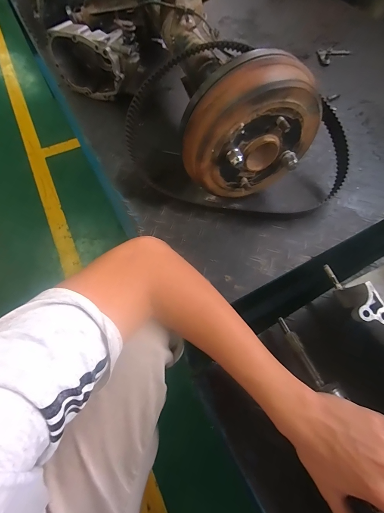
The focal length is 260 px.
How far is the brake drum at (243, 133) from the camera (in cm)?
43.8
